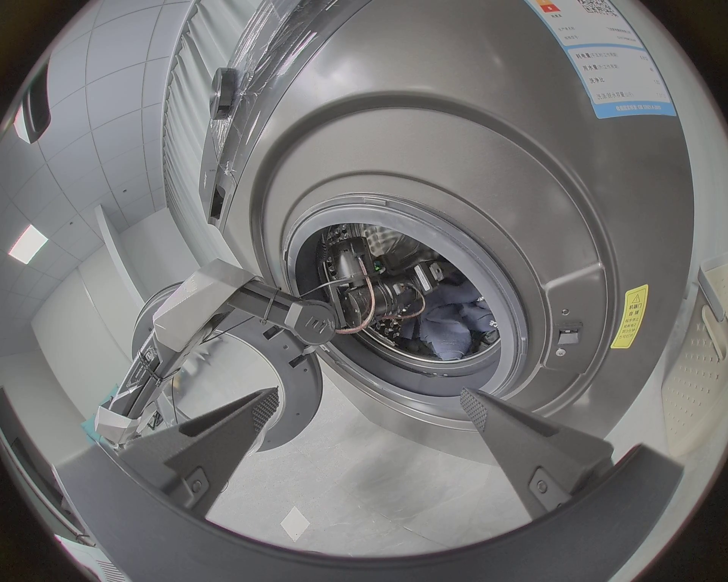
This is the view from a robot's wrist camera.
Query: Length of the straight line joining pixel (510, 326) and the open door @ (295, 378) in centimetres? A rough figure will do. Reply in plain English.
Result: I get 37 centimetres.
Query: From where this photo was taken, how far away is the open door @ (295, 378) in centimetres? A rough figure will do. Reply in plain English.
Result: It's roughly 36 centimetres from the lens.
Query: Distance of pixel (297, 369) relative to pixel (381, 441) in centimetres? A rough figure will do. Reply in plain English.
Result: The distance is about 42 centimetres.
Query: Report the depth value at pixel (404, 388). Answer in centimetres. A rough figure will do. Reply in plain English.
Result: That's 32 centimetres.
